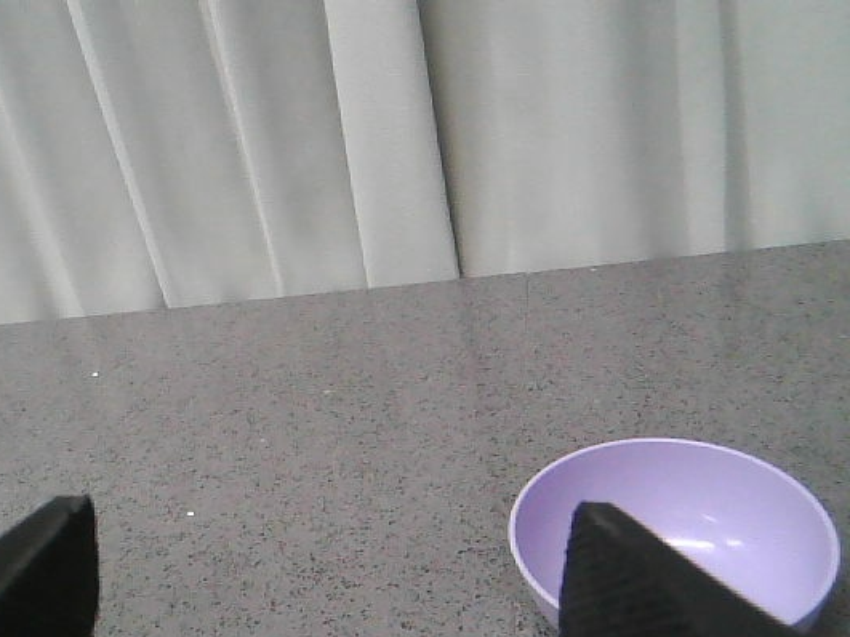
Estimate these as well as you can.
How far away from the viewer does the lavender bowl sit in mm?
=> Approximately 397 mm.
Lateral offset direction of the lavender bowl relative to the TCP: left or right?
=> right
